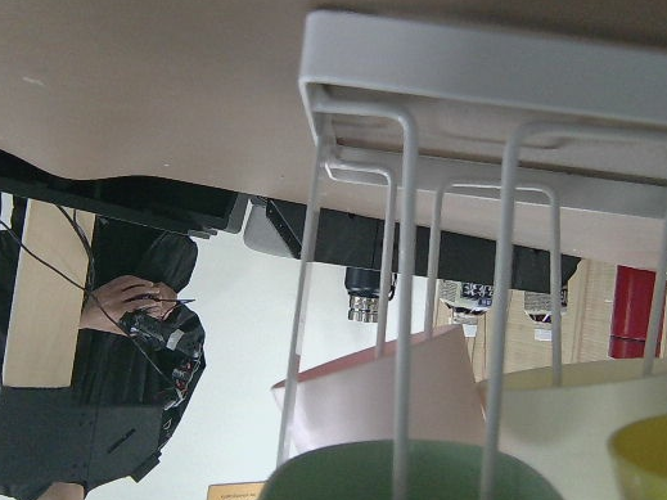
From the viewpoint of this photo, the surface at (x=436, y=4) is 0.113 m away.
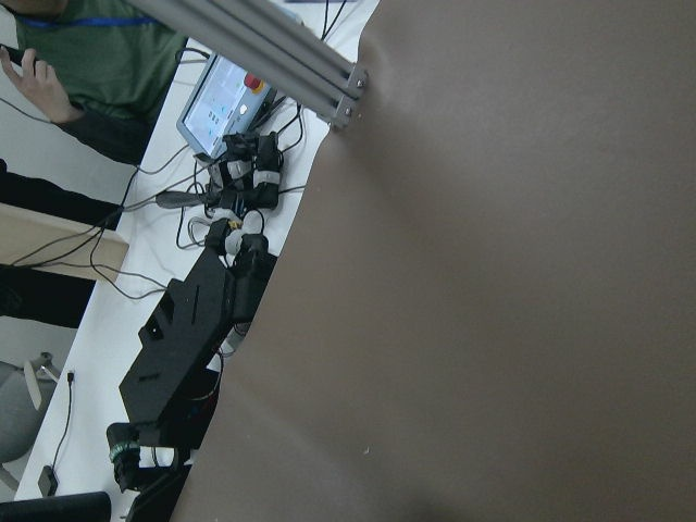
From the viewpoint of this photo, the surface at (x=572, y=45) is 0.369 m away.
